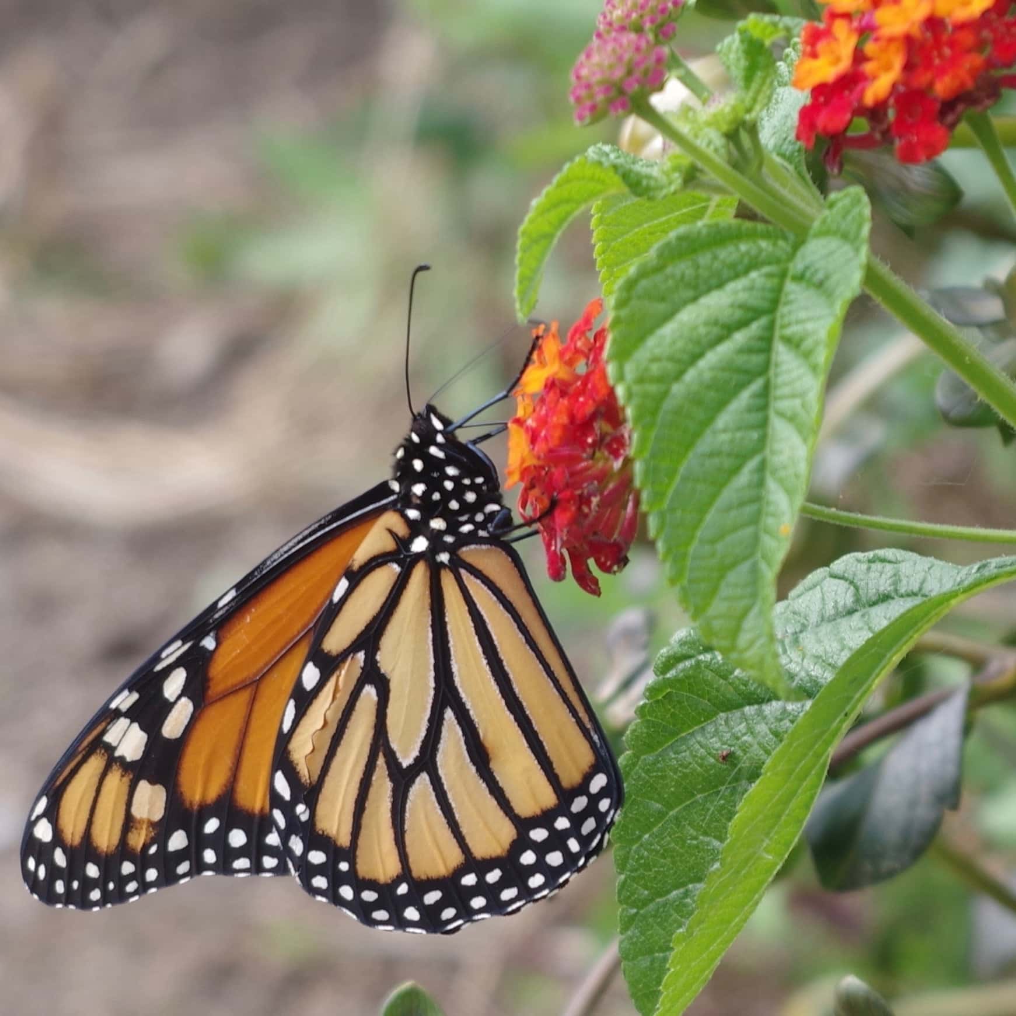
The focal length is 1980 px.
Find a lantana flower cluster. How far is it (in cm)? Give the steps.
Pixel: (574, 454)
Edges: (556, 322), (588, 592)
Size in the image = √((588 - 556)² + (592 - 322)²) = 272 px
Physical size ≈ 2.3 cm
Depth = focal length × physical size / size in the image = 1980 × 2.3 / 272 = 16.7 cm
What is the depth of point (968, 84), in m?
0.148
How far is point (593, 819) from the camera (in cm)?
20.8
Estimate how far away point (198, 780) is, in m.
0.221
